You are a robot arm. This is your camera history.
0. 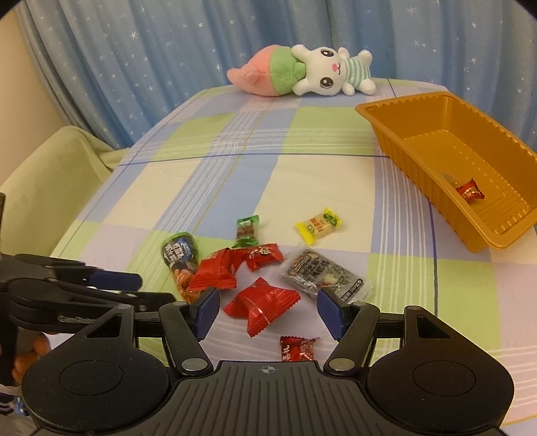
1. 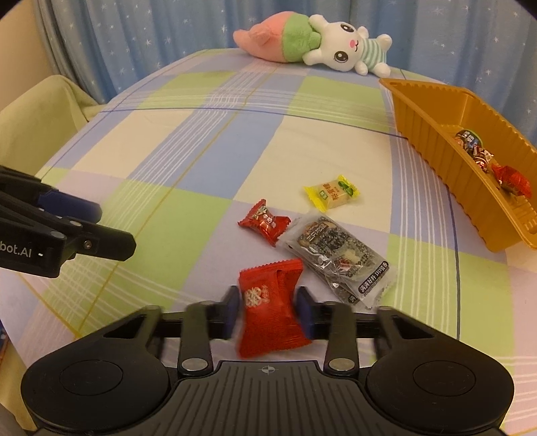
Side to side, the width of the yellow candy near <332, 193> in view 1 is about 2.5 centimetres.
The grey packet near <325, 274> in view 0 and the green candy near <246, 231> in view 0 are 10.6 centimetres apart.
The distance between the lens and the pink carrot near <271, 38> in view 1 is 40.4 centimetres.
